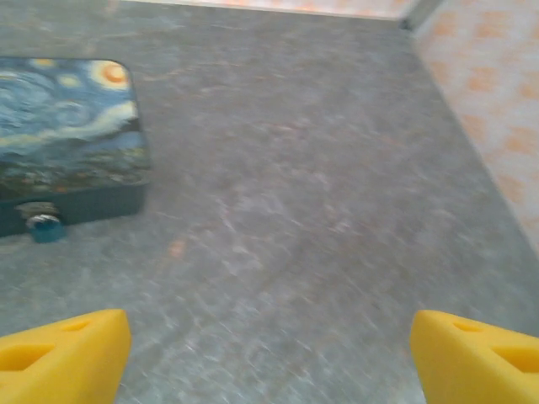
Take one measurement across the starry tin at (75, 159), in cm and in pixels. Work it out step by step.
True size ≈ 14.4 cm
Edge pixels: (75, 59), (75, 223)
Apparent size = 223 - 59 = 164 px
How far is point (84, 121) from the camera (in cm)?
27.0
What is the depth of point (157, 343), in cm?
29.4
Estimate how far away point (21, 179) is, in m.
0.236
